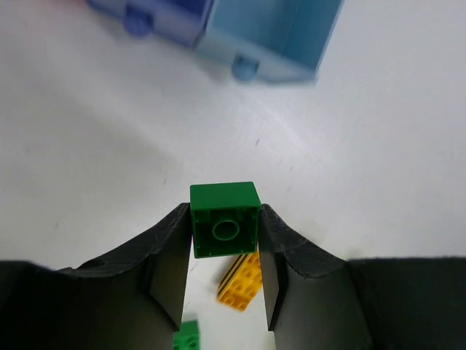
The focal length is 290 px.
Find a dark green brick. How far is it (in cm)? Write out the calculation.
Pixel: (226, 209)
Endpoints: (224, 184), (229, 254)
Size in pixels = sqrt((229 - 224)**2 + (254 - 184)**2) = 70 px
True size ~ 3.5 cm
Distance = focal length * true size / size in pixels = 290 * 3.5 / 70 = 14.5 cm
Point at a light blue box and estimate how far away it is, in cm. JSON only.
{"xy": [271, 40], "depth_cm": 23.1}
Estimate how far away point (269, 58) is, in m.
0.163
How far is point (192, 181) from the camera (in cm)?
25.0
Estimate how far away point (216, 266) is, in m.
0.278
